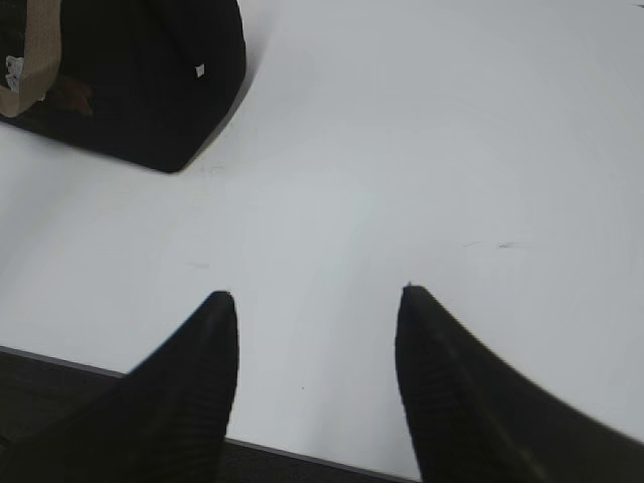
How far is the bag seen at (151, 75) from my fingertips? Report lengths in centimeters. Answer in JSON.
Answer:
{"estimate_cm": 33.8}
